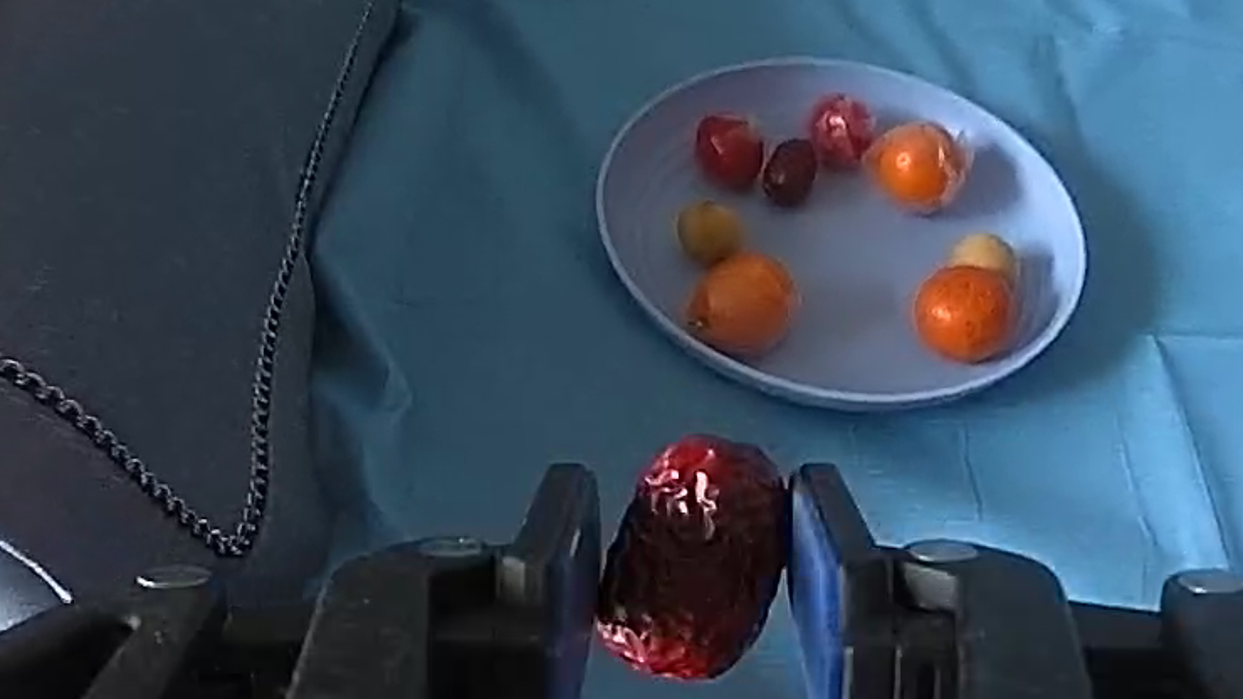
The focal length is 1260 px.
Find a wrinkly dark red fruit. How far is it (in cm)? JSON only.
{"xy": [793, 167], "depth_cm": 53.0}
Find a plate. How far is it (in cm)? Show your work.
Location: (859, 249)
Endpoints: (599, 174), (1079, 294)
Size in the image = √((1079 - 599)² + (294 - 174)²) = 495 px
Physical size ≈ 20.0 cm
Depth = focal length · physical size / size in the image = 1260 · 20.0 / 495 = 50.9 cm
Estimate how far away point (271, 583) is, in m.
0.336
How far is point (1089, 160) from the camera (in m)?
0.578
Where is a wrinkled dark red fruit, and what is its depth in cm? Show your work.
Location: (699, 553)
Endpoints: (654, 675), (738, 444)
Size in the image = √((738 - 654)² + (675 - 444)²) = 246 px
Physical size ≈ 2.8 cm
Depth = focal length · physical size / size in the image = 1260 · 2.8 / 246 = 14.3 cm
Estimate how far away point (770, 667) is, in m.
0.375
